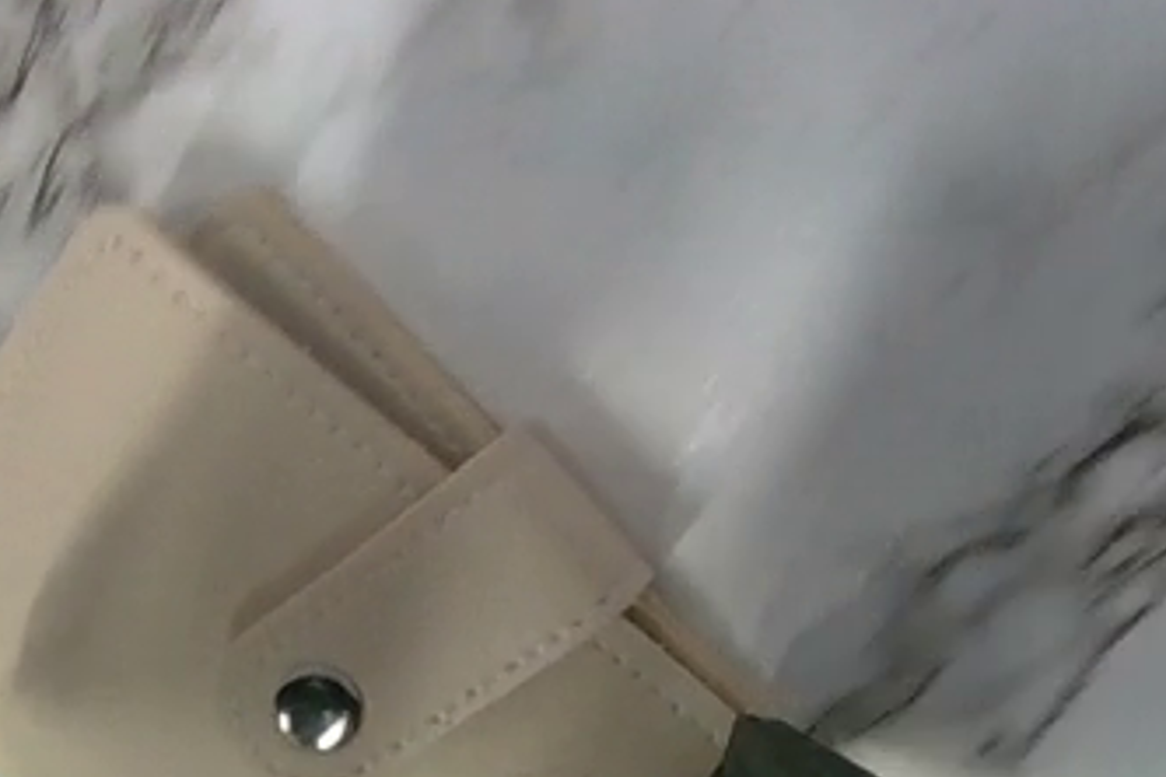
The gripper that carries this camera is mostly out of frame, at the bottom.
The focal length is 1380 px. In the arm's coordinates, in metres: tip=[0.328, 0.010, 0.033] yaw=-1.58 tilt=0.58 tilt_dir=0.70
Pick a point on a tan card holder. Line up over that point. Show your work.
Tan card holder: pixel (292, 631)
Going straight down, the gripper lands at: (335, 758)
Offset right in the picture ≈ -0.005 m
Offset up in the picture ≈ 0.014 m
Picture right, in the arm's axes = (cos(yaw), sin(yaw)) = (cos(-1.58), sin(-1.58)) = (-0.009, -1.000)
Picture up, in the arm's axes = (-sin(yaw), cos(yaw)) = (1.000, -0.009)
Move = offset right * picture right + offset up * picture up = -0.005 * (-0.009, -1.000) + 0.014 * (1.000, -0.009) = (0.014, 0.005) m
Goal = tip + move = (0.328, 0.010) + (0.014, 0.005) = (0.342, 0.015) m
Distance to move = sqrt(0.014^2 + 0.005^2) = 0.015 m
Already lined up (within 0.02 m)? 0.015 < 0.02, so yes
